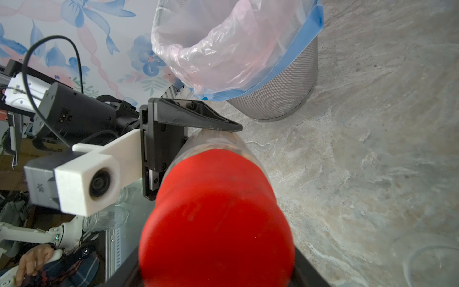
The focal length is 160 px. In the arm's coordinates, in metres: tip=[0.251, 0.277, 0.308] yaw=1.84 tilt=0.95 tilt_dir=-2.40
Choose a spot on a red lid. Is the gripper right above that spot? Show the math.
Red lid: at (206, 218)
Where the gripper would land: (298, 215)
Error right in the picture ≈ 0.020 m, after correcting for the viewing angle (in raw pixels, the point is left of the landing spot)
Error up in the picture ≈ 0.011 m
Picture right, in the arm's axes = (cos(yaw), sin(yaw)) = (cos(1.84), sin(1.84)) = (-0.266, 0.964)
Picture up, in the arm's axes = (-sin(yaw), cos(yaw)) = (-0.964, -0.266)
Move = error right * picture right + error up * picture up = 0.020 * (-0.266, 0.964) + 0.011 * (-0.964, -0.266) = (-0.016, 0.016) m
New position = tip + move = (0.251, 0.277) + (-0.016, 0.016) = (0.235, 0.293) m
Distance to move = sqrt((-0.016)^2 + 0.016^2) = 0.023 m
Lined up (within 0.02 m)? 0.023 >= 0.02, so no
